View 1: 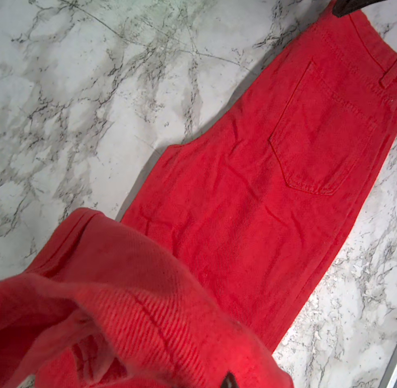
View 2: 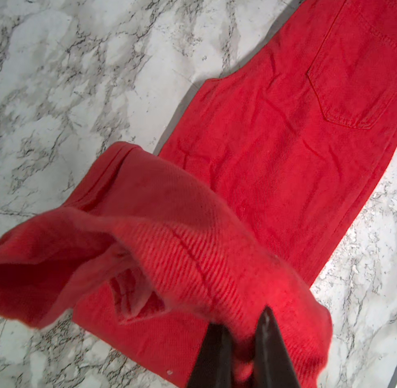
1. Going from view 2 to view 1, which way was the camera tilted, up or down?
up
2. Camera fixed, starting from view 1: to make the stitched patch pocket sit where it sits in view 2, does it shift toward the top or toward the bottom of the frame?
toward the top
